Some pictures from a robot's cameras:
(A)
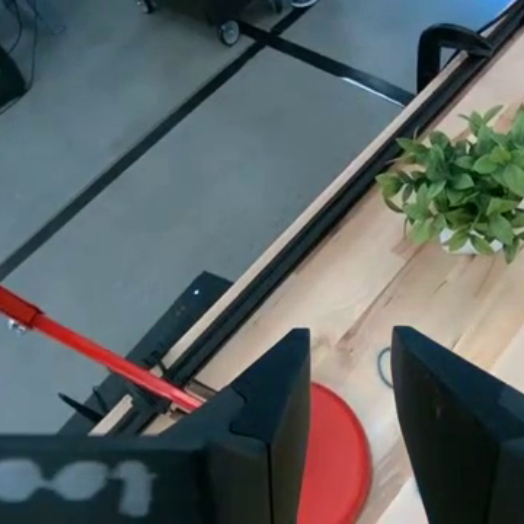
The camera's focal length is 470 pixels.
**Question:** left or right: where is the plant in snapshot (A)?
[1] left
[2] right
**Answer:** 2

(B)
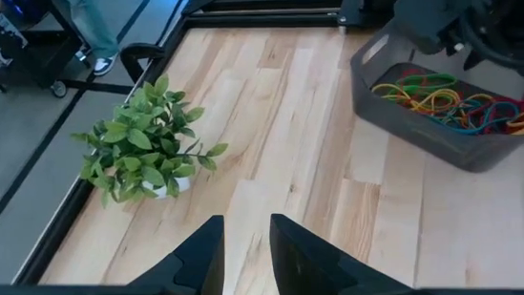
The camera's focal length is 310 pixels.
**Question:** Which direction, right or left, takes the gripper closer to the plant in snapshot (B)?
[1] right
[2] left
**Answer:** 2

